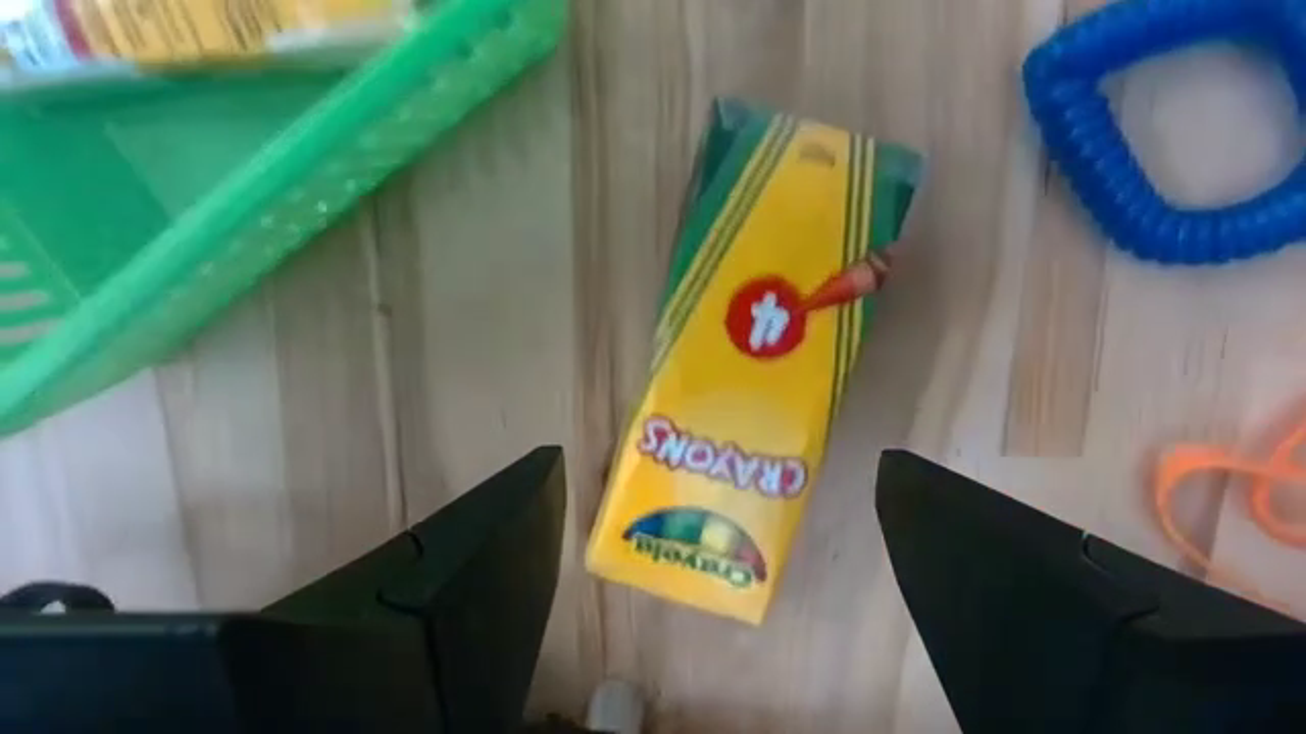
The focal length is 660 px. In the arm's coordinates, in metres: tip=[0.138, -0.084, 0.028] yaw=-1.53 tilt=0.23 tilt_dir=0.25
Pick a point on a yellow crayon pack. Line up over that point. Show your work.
Yellow crayon pack: pixel (800, 192)
Spot straight below the gripper: (715, 462)
Gap right in the image ≈ 0.015 m
Gap up in the image ≈ 0.048 m
Image right, in the arm's axes = (cos(yaw), sin(yaw)) = (cos(-1.53), sin(-1.53)) = (0.041, -0.999)
Image up, in the arm's axes = (-sin(yaw), cos(yaw)) = (0.999, 0.041)
Move = gap right * image right + gap up * image up = 0.015 * (0.041, -0.999) + 0.048 * (0.999, 0.041) = (0.049, -0.013) m
New position = tip + move = (0.138, -0.084) + (0.049, -0.013) = (0.187, -0.097) m
Distance to move = sqrt(0.049^2 + (-0.013)^2) = 0.051 m
Lined up already (within 0.02 m)? 0.051 >= 0.02, so no
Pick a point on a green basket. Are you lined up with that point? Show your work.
Green basket: pixel (174, 180)
Spot straight below the gripper: (715, 462)
Gap right in the image ≈ -0.114 m
Gap up in the image ≈ 0.057 m
Image right, in the arm's axes = (cos(yaw), sin(yaw)) = (cos(-1.53), sin(-1.53)) = (0.041, -0.999)
Image up, in the arm's axes = (-sin(yaw), cos(yaw)) = (0.999, 0.041)
Move = gap right * image right + gap up * image up = -0.114 * (0.041, -0.999) + 0.057 * (0.999, 0.041) = (0.052, 0.116) m
New position = tip + move = (0.138, -0.084) + (0.052, 0.116) = (0.190, 0.032) m
Distance to move = sqrt(0.052^2 + 0.116^2) = 0.127 m
Lined up (within 0.02 m)? 0.127 >= 0.02, so no
